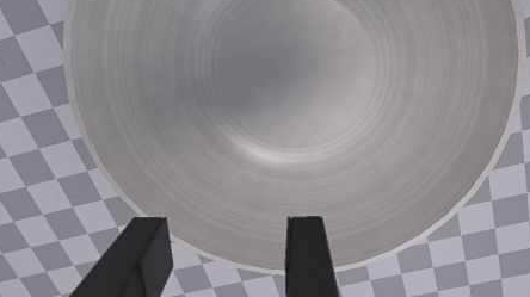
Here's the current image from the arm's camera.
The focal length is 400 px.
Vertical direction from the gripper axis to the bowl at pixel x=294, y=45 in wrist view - up
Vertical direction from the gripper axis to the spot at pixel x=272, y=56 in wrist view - up
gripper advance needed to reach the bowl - 131 mm
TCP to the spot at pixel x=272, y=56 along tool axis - 131 mm
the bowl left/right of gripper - right
